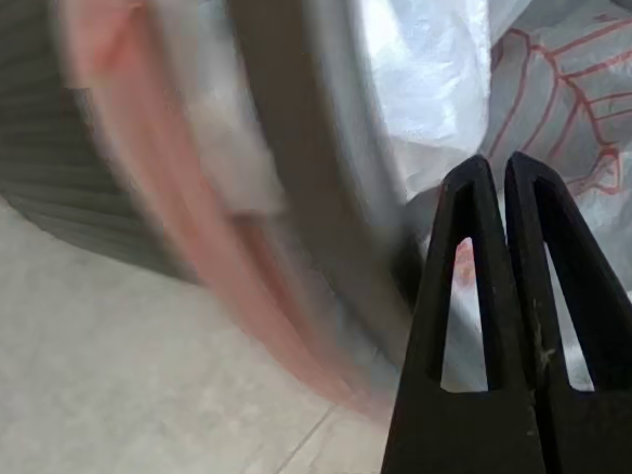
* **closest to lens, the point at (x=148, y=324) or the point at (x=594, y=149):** the point at (x=594, y=149)
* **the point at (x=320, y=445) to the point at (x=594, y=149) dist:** 0.314 meters
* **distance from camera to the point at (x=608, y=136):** 0.244 meters
